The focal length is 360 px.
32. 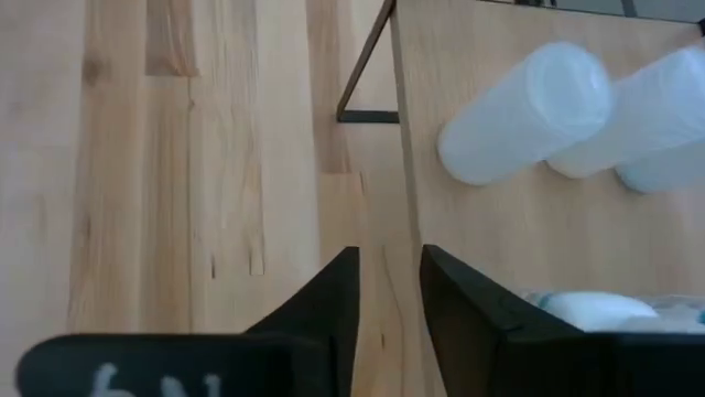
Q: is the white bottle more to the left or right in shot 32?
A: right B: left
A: A
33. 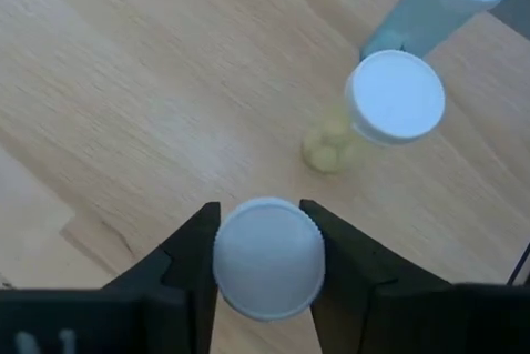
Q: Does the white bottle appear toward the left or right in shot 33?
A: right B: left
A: A
